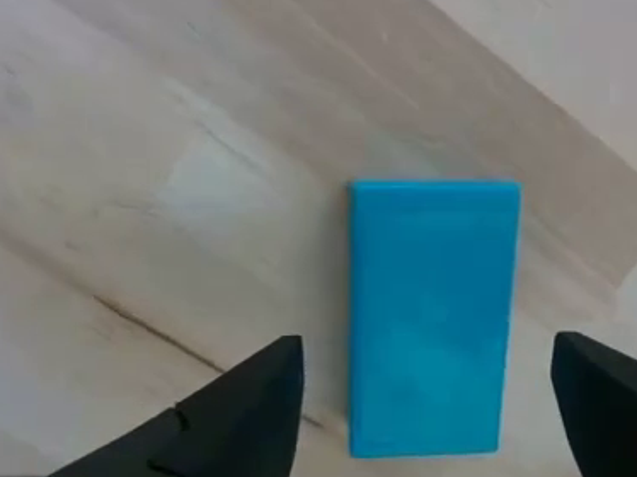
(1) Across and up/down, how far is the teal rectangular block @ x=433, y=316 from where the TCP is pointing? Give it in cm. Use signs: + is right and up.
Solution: [-0.1, 0.4]
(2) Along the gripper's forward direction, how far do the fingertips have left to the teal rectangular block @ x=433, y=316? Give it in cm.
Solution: 1.6
